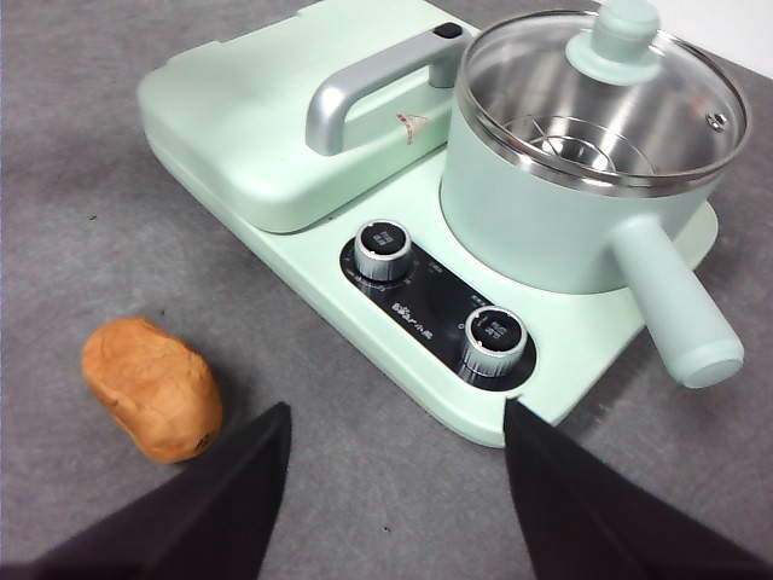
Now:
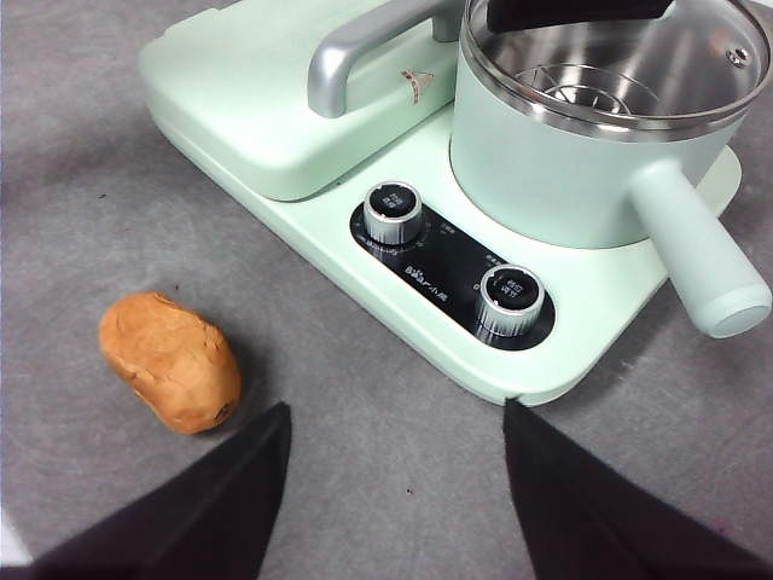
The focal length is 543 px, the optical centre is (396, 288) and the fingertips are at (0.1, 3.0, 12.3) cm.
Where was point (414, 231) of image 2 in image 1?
[403, 269]
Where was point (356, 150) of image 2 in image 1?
[350, 187]
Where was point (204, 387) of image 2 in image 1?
[185, 417]
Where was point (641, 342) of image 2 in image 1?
[619, 386]
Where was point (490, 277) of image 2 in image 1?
[475, 317]
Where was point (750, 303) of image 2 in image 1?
[723, 357]
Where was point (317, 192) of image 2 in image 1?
[308, 226]
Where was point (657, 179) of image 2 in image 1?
[637, 232]
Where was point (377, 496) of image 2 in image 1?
[354, 533]
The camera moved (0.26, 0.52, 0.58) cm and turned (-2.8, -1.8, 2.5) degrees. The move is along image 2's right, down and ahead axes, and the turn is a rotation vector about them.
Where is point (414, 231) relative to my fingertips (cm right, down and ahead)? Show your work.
Match in image 1: (403, 269)
Lens distortion: small, but the parallax is too slight for a reliable depth
Estimated depth ≈ 31.0 cm
Right of the camera = (x - centre x) × depth / focal length = (414 - 396) × 31.0 / 543 = 1.0 cm
Down from the camera = (y - centre y) × depth / focal length = (231 - 288) × 31.0 / 543 = -3.3 cm
From the fingertips = (right, down, depth) - fingertips = (1.0, -3.3, 31.0) - (0.1, 3.0, 12.3) = (0.9, -6.3, 18.7) cm
Would closing now pinch that exact spot? no
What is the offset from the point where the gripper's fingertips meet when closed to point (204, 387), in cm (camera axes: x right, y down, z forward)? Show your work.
Match in image 1: (185, 417)
Lens distortion: small
Corrected for the turn = (185, 417) rotated by (2.8, 1.8, -2.5) degrees = (212, 396)
Disparity in y = 396 - 387 = 9 px, too small to triangulate
Estimated depth ≈ 27.7 cm
Right of the camera = (x - centre x) × depth / focal length = (204 - 396) × 27.7 / 543 = -9.8 cm
Down from the camera = (y - centre y) × depth / focal length = (387 - 288) × 27.7 / 543 = 5.1 cm
From the fingertips = (right, down, depth) - fingertips = (-9.8, 5.1, 27.7) - (0.1, 3.0, 12.3) = (-9.9, 2.1, 15.4) cm
Would closing now pinch that exact spot? no
